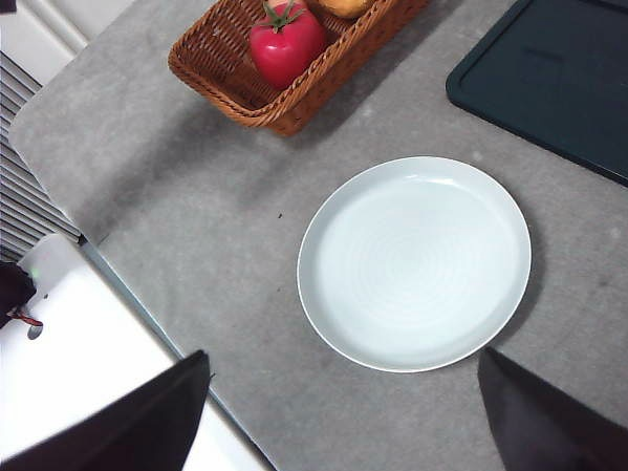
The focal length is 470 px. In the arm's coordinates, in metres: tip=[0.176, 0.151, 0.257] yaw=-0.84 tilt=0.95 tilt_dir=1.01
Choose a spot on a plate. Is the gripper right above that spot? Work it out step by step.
Plate: at (413, 263)
Going straight down, the gripper lands at: (466, 465)
Offset right in the picture ≈ -0.022 m
Offset up in the picture ≈ 0.149 m
Picture right, in the arm's axes = (cos(yaw), sin(yaw)) = (cos(-0.84), sin(-0.84)) = (0.667, -0.745)
Picture up, in the arm's axes = (-sin(yaw), cos(yaw)) = (0.745, 0.667)
Move = offset right × picture right + offset up × picture up = -0.022 × (0.667, -0.745) + 0.149 × (0.745, 0.667) = (0.096, 0.116) m
New position = tip + move = (0.176, 0.151) + (0.096, 0.116) = (0.272, 0.267) m
Distance to move = √(0.096² + 0.116²) = 0.151 m
Lined up (within 0.02 m)? 0.151 ≥ 0.02, so no
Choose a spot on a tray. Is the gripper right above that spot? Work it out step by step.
Tray: at (577, 85)
Going straight down, the gripper lands at: (466, 465)
Offset right in the picture ≈ 0.129 m
Offset up in the picture ≈ 0.291 m
Picture right, in the arm's axes = (cos(yaw), sin(yaw)) = (cos(-0.84), sin(-0.84)) = (0.667, -0.745)
Picture up, in the arm's axes = (-sin(yaw), cos(yaw)) = (0.745, 0.667)
Move = offset right × picture right + offset up × picture up = 0.129 × (0.667, -0.745) + 0.291 × (0.745, 0.667) = (0.303, 0.098) m
New position = tip + move = (0.176, 0.151) + (0.303, 0.098) = (0.479, 0.249) m
Distance to move = √(0.303² + 0.098²) = 0.318 m
Lined up (within 0.02 m)? 0.318 ≥ 0.02, so no
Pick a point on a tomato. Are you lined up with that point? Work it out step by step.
Tomato: at (284, 44)
Going straight down, the gripper lands at: (466, 465)
Offset right in the picture ≈ -0.119 m
Offset up in the picture ≈ 0.369 m
Picture right, in the arm's axes = (cos(yaw), sin(yaw)) = (cos(-0.84), sin(-0.84)) = (0.667, -0.745)
Picture up, in the arm's axes = (-sin(yaw), cos(yaw)) = (0.745, 0.667)
Move = offset right × picture right + offset up × picture up = -0.119 × (0.667, -0.745) + 0.369 × (0.745, 0.667) = (0.196, 0.335) m
New position = tip + move = (0.176, 0.151) + (0.196, 0.335) = (0.372, 0.486) m
Distance to move = √(0.196² + 0.335²) = 0.388 m
Lined up (within 0.02 m)? 0.388 ≥ 0.02, so no
